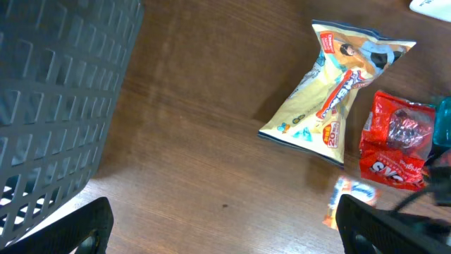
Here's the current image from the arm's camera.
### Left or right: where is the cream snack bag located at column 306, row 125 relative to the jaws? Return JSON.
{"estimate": "right"}

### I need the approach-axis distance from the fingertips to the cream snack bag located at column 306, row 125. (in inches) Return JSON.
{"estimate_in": 8.4}

